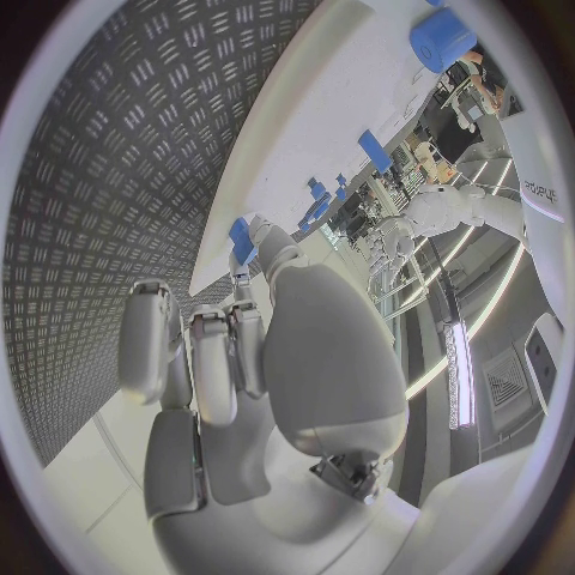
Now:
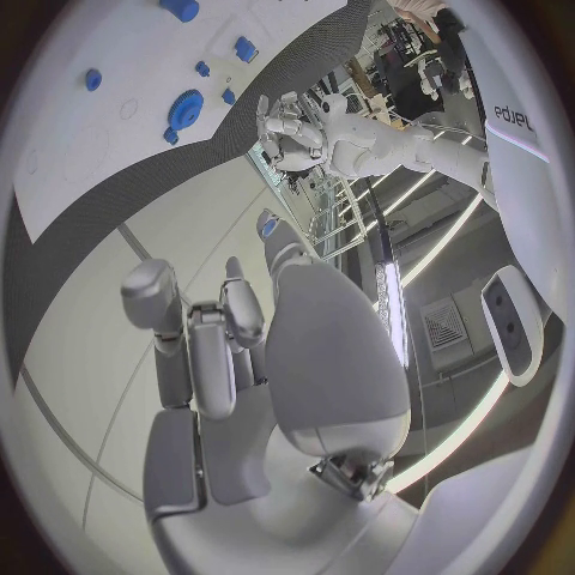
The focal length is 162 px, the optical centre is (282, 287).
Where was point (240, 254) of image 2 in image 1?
hidden
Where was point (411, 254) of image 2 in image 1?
[472, 305]
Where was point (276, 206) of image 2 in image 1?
[342, 268]
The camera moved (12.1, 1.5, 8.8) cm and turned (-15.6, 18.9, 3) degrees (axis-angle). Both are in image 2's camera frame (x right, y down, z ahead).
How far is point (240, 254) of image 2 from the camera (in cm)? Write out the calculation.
In image 1: hidden, so can't triangulate
Estimated depth ≈ 142.6 cm
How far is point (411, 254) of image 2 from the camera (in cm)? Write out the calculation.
In image 1: (472, 305)
Lens distortion: too large to triangulate
Estimated depth ≈ 261.0 cm
